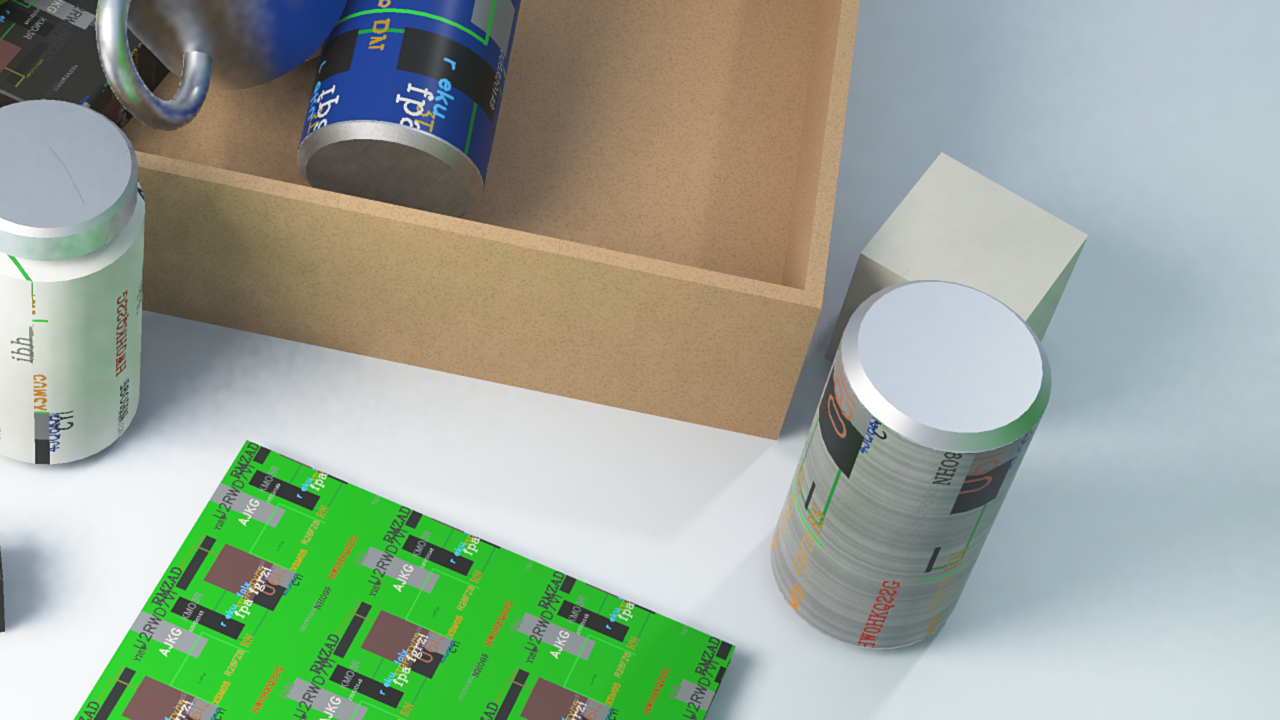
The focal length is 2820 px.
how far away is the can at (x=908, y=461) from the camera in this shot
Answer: 85.4 centimetres
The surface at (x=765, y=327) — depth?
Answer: 93.9 centimetres
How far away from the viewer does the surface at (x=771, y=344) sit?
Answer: 94.6 centimetres
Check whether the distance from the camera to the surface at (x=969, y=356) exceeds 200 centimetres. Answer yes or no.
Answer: no
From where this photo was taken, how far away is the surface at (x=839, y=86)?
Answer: 99.1 centimetres
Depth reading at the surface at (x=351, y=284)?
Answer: 95.1 centimetres
